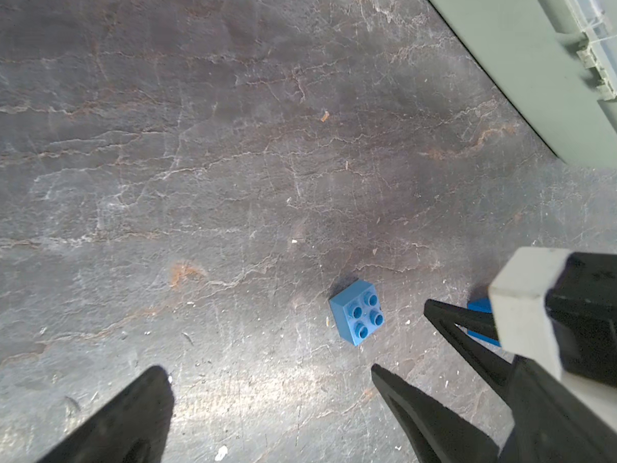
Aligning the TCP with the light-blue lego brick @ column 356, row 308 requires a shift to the right.
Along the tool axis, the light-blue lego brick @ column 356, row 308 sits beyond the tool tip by 12.6 centimetres.
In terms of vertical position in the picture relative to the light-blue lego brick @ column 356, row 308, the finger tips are further down.
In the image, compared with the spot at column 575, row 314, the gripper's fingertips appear lower.
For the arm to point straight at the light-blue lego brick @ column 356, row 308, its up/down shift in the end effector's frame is 9.5 centimetres down.
